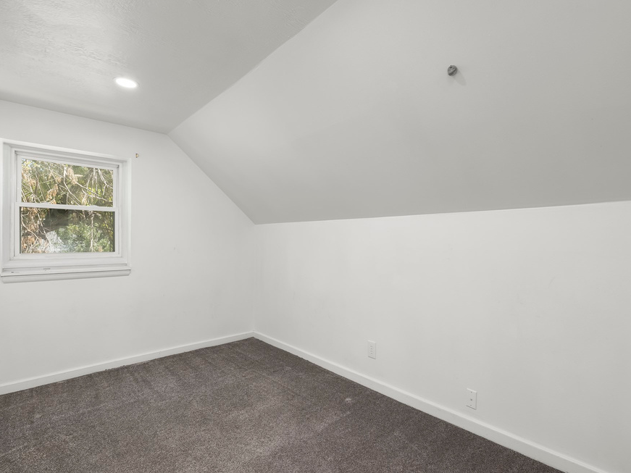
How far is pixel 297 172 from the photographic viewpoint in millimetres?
2821

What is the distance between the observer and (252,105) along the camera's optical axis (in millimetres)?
2476

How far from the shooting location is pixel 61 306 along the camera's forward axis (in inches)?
119

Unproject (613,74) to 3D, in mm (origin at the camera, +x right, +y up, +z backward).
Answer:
(1075, 585, -1245)

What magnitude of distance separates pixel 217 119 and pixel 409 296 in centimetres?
205

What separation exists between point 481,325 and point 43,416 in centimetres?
295

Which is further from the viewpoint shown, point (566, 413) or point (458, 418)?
point (458, 418)

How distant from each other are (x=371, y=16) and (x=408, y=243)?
147 centimetres

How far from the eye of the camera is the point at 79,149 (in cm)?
311

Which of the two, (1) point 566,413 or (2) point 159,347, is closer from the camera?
(1) point 566,413

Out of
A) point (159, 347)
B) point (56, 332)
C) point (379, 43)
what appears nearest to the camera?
point (379, 43)

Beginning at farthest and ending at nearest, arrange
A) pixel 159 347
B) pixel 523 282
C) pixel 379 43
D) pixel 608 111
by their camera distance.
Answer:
pixel 159 347 > pixel 523 282 > pixel 379 43 > pixel 608 111

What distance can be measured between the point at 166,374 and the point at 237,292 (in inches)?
47.9

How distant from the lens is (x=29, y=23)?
179cm

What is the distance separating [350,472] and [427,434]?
600mm

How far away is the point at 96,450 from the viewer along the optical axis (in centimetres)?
203

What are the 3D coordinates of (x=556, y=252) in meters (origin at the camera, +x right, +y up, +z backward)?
(1.26, -0.08, -1.80)

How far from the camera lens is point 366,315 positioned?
2853mm

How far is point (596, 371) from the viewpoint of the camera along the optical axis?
1.68 metres

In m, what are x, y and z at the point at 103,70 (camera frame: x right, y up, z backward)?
(-1.34, 1.05, -2.26)

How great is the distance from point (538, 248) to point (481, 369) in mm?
803

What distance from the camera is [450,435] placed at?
2101mm

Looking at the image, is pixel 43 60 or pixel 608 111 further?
pixel 43 60
